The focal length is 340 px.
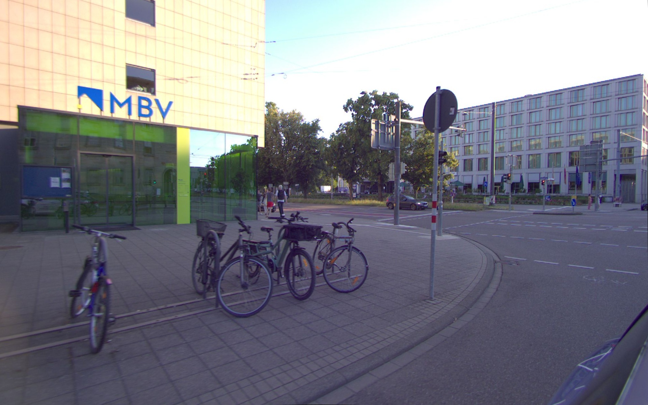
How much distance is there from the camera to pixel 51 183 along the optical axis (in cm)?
1072

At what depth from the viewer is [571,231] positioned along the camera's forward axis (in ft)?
44.5

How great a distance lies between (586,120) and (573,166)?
8929mm

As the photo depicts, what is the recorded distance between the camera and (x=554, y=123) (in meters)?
72.0

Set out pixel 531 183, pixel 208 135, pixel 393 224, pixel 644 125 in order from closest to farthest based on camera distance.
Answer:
pixel 208 135 < pixel 393 224 < pixel 644 125 < pixel 531 183

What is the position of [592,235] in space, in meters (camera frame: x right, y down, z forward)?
(10.06, 1.29, 12.35)

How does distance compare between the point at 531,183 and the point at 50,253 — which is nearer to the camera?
the point at 50,253

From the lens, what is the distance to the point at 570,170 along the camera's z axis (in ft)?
228

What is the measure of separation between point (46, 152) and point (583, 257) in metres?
20.2

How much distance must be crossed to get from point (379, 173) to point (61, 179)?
4416 cm

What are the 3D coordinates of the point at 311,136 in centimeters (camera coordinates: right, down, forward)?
(-161, -1163, 6545)

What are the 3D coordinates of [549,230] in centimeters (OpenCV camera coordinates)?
(973, 128, 1417)

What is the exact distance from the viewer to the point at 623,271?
654 cm

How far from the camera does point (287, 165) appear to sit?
3098 inches

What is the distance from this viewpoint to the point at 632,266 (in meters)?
7.01

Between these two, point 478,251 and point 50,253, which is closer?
point 50,253

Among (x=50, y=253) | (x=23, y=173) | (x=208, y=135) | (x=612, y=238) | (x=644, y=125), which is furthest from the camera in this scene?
(x=644, y=125)

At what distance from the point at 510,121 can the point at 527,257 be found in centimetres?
8269

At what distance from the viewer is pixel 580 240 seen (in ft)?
36.4

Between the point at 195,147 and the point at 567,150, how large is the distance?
7962cm

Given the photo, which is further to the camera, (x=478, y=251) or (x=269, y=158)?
(x=269, y=158)

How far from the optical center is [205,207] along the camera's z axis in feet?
52.6

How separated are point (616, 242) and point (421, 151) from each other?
3319 centimetres
